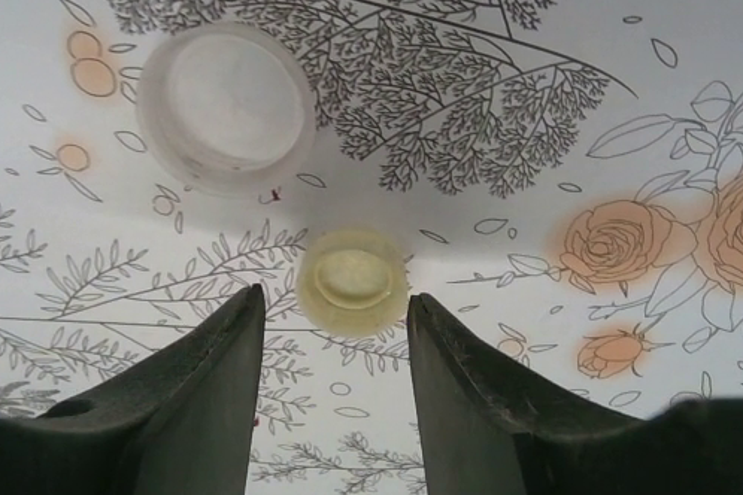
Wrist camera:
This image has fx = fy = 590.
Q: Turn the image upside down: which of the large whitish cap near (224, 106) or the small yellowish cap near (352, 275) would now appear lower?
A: the large whitish cap
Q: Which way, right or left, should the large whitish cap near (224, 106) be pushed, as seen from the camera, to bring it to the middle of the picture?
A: right
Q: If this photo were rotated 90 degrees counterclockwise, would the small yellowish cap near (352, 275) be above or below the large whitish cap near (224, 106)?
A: above
